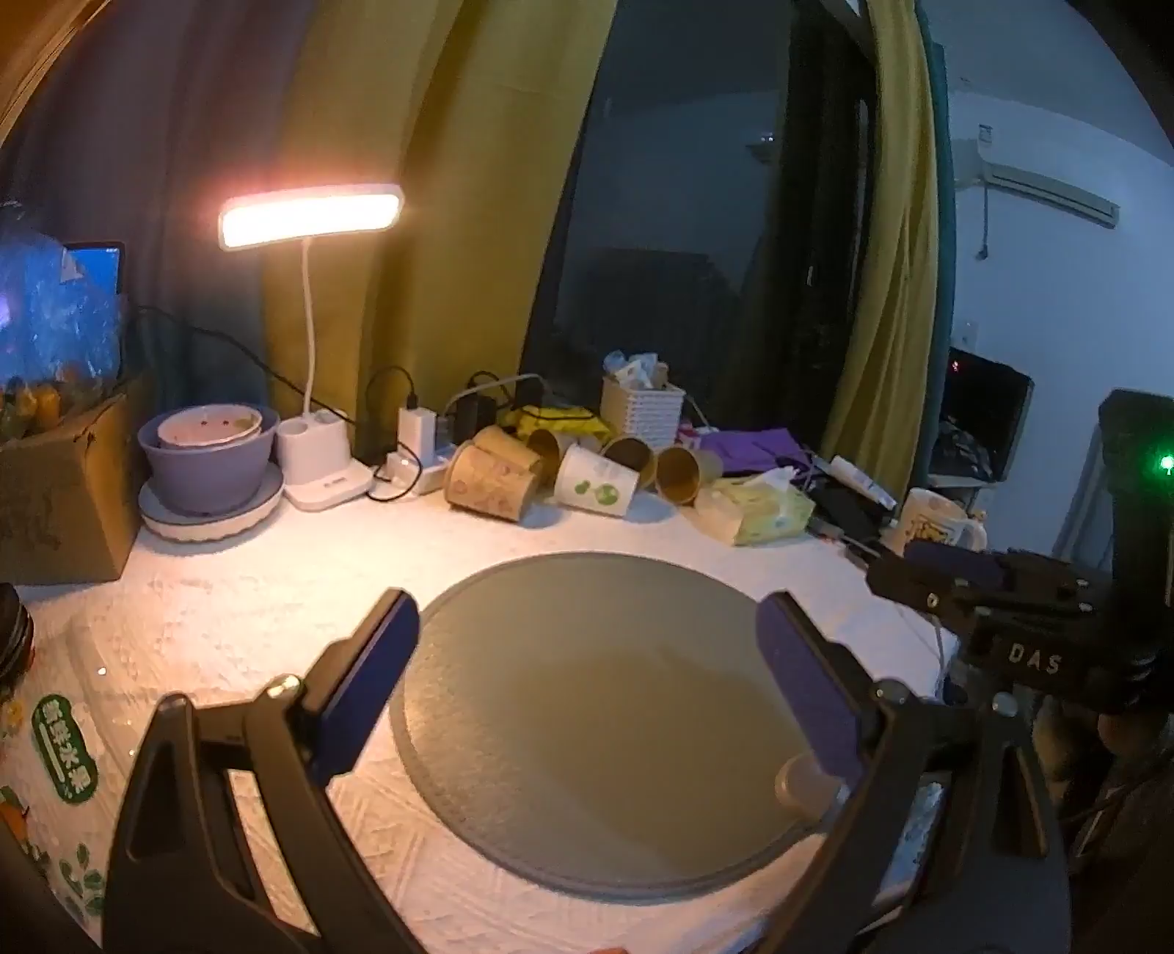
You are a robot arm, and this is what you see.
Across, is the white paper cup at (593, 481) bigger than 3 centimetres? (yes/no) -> yes
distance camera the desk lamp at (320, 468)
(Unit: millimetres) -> 442 millimetres
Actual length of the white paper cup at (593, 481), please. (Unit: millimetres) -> 84 millimetres
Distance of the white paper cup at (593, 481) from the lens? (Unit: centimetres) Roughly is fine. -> 49 centimetres
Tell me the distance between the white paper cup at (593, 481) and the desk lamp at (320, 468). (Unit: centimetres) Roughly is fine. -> 31 centimetres
